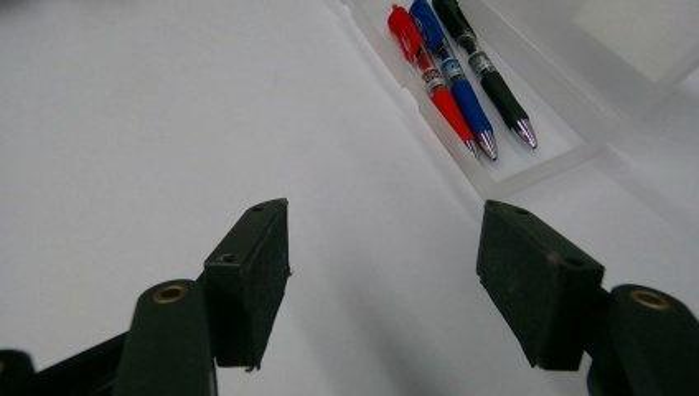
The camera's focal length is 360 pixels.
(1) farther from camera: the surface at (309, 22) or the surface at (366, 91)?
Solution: surface at (309, 22)
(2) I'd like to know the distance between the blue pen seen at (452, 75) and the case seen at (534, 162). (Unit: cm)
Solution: 6.9
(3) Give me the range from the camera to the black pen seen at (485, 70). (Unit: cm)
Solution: 21.2
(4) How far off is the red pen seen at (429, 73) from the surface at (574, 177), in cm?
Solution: 9.8
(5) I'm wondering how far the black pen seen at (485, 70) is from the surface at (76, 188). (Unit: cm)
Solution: 25.8
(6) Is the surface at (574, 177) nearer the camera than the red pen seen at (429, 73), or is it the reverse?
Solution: surface at (574, 177)
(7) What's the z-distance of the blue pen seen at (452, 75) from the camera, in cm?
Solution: 21.2
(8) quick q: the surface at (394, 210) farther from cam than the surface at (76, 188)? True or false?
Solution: False.
